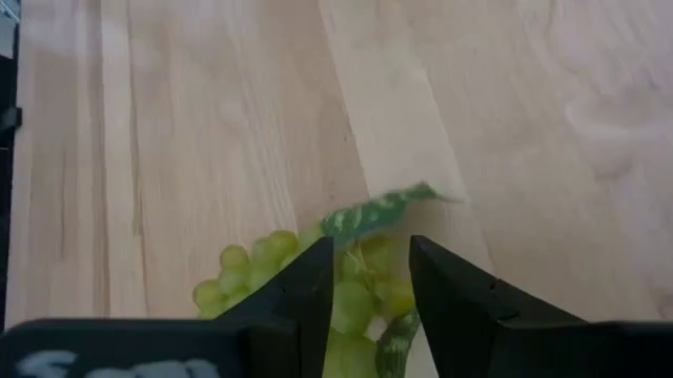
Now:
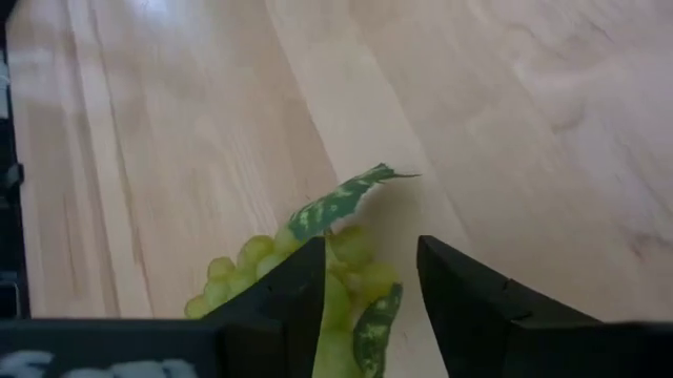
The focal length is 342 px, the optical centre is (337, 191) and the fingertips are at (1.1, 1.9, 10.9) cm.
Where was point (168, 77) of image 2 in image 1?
[199, 53]
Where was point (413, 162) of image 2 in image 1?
[450, 184]
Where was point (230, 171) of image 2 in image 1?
[253, 160]
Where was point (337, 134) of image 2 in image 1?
[373, 142]
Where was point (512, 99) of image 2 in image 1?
[559, 139]
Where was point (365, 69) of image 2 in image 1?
[413, 83]
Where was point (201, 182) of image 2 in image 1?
[220, 165]
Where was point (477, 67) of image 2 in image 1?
[529, 102]
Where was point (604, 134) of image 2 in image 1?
[645, 192]
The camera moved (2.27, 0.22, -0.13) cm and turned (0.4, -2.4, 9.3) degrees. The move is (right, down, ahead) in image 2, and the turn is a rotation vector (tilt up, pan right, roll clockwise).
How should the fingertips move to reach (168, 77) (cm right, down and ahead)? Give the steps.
Same point in image 1: (199, 53)
Lens distortion: small
With the camera's turn undone = (199, 53) rotated by (-0.4, 2.4, -9.3) degrees = (196, 81)
Disparity in x = 196 - 168 = 28 px
Pixels from centre = 196 - 337 = -141 px
Depth = (focal length · move right - pixels from centre · move ahead) / disparity = (342 · 2.27 - (-141) · (-0.13)) / 28 = (776.34 - 18.33) / 28 = 758.01 / 28 = 27.1 cm
Right of the camera ≈ -13.6 cm
Down from the camera ≈ -9.1 cm
From the fingertips = (right, down, depth) - fingertips = (-13.6, -9.1, 27.1) - (1.1, 1.9, 10.9) = (-14.7, -11.0, 16.2) cm
Is that point where the fingertips would close? no
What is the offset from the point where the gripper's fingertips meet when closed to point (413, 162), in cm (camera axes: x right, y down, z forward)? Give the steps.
Same point in image 1: (450, 184)
Lens distortion: small
With the camera's turn undone = (450, 184) rotated by (-0.4, 2.4, -9.3) degrees = (464, 167)
Disparity in x = 464 - 413 = 51 px
Pixels from centre = 464 - 337 = 127 px
Depth = (focal length · move right - pixels from centre · move ahead) / disparity = (342 · 2.27 - 127 · (-0.13)) / 51 = (776.34 - (-16.51)) / 51 = 792.85 / 51 = 15.5 cm
Right of the camera = (x - centre x) · depth / focal length = (413 - 337) · 15.5 / 342 = 3.4 cm
Down from the camera = (y - centre y) · depth / focal length = (162 - 191) · 15.5 / 342 = -1.3 cm
From the fingertips = (right, down, depth) - fingertips = (3.4, -1.3, 15.5) - (1.1, 1.9, 10.9) = (2.3, -3.2, 4.6) cm
Is that point where the fingertips would close? no
